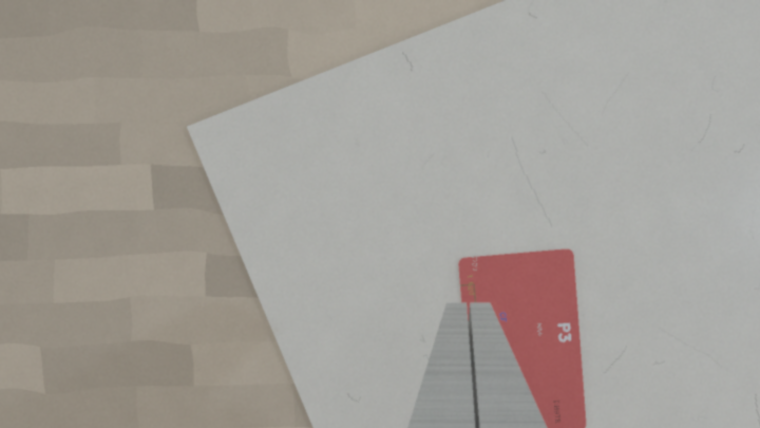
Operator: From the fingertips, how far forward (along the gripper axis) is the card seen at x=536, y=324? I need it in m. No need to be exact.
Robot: 0.04 m.
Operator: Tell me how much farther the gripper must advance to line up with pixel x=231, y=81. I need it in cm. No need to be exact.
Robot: 11 cm.
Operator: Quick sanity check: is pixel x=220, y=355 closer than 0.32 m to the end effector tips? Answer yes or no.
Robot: Yes.
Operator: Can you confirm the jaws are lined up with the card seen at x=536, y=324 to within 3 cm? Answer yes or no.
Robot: No.
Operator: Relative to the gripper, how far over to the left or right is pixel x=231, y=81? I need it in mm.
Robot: Left: 103 mm.
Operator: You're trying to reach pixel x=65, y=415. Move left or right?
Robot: Left.
